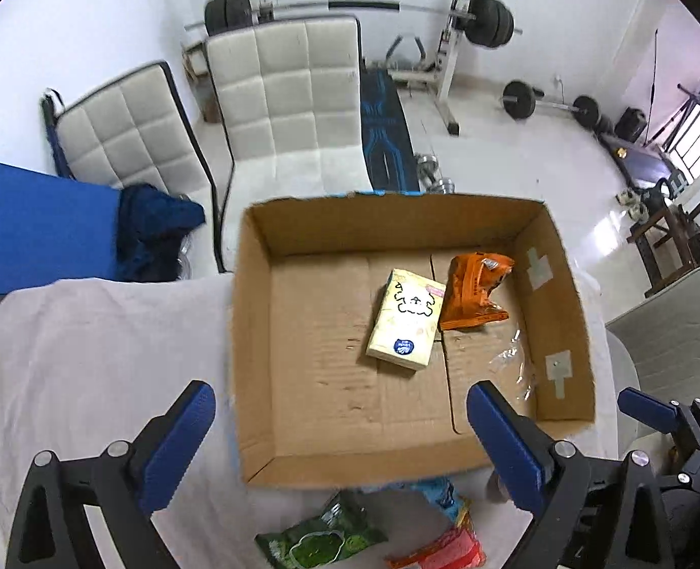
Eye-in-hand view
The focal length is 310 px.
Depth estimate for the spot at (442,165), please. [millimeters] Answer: 1453
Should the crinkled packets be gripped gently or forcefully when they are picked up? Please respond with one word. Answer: Gently
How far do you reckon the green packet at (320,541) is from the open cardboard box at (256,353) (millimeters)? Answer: 214
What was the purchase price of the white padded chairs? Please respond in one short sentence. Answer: The price of the chairs cannot be determined from the photo.
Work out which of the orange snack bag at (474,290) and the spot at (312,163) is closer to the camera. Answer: orange snack bag at (474,290)
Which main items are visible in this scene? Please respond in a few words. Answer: Cardboard box, packets, chairs, barbells, gripper arms.
